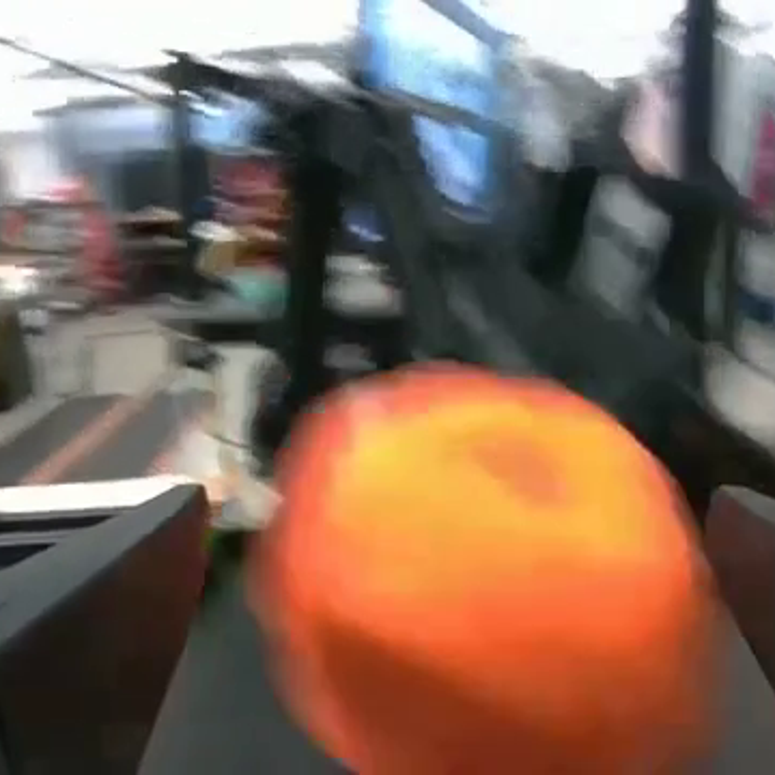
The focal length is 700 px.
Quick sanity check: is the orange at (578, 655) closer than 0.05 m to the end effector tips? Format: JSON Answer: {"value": true}
